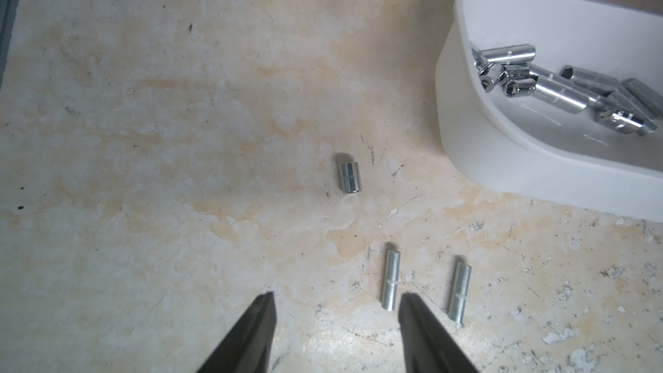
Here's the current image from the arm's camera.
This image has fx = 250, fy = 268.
how far r the fingers from the stubby socket at (350,178) about 5.2 inches
